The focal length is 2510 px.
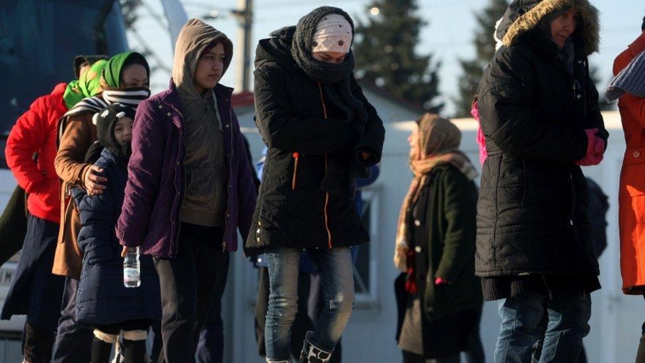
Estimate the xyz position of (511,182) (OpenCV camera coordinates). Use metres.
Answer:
(0.76, 0.00, 10.06)

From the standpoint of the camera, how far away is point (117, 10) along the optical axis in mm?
18412

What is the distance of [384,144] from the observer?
1939cm

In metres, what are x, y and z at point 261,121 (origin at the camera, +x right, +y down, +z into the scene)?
(-0.27, -0.26, 10.95)

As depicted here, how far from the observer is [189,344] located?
11.1 metres

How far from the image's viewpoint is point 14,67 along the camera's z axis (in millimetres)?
16972

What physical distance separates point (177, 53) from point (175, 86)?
18 cm

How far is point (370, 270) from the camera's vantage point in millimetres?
19881

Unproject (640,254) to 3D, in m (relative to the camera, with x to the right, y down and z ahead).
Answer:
(1.27, 0.29, 10.03)

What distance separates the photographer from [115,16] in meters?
18.4

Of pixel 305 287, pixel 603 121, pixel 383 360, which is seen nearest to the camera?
pixel 603 121

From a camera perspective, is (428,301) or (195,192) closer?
(195,192)

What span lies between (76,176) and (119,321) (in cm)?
88

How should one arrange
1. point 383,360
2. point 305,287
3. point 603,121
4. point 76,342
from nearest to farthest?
point 603,121, point 76,342, point 305,287, point 383,360

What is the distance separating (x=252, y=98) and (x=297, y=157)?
48.2ft

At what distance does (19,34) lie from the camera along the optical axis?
1720cm

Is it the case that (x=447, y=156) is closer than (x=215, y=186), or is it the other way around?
(x=215, y=186)

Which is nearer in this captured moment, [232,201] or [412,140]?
[232,201]

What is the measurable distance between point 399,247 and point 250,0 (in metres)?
38.5

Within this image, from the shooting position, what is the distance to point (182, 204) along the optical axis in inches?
442

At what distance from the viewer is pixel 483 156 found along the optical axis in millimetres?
11042

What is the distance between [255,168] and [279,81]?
775 cm

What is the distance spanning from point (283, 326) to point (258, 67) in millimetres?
1162
